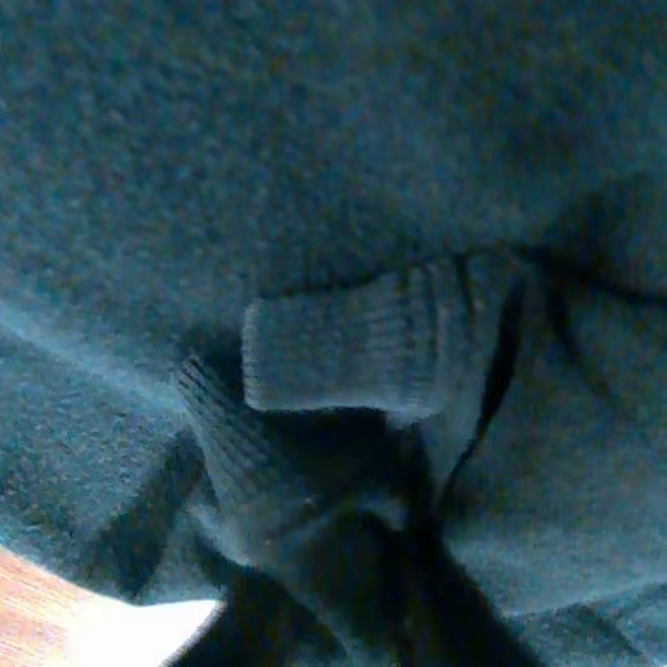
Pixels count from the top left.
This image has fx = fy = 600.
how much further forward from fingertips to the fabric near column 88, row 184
Approx. 2.9 cm.
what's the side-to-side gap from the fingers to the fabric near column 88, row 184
Left 4.4 cm.
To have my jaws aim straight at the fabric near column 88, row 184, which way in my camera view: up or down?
Up.
